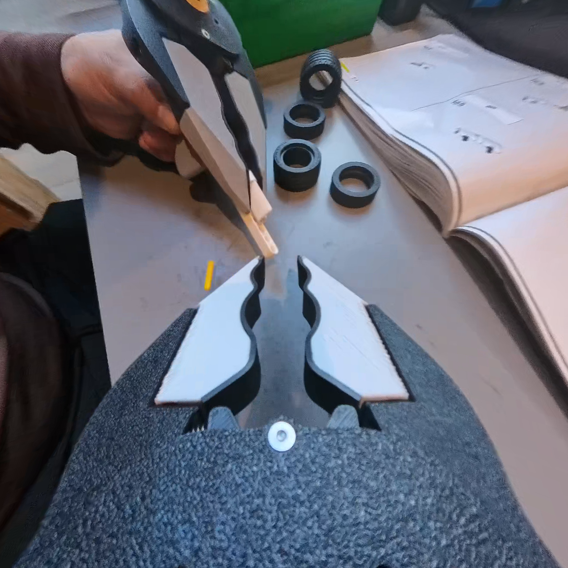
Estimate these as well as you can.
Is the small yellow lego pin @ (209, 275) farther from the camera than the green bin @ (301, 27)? nope
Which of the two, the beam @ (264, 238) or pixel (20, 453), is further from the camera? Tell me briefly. My answer is pixel (20, 453).
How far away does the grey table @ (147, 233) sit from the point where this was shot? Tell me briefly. It's about 20.7 cm away.
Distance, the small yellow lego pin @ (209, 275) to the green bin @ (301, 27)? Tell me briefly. Roughly 31.8 cm in a straight line.
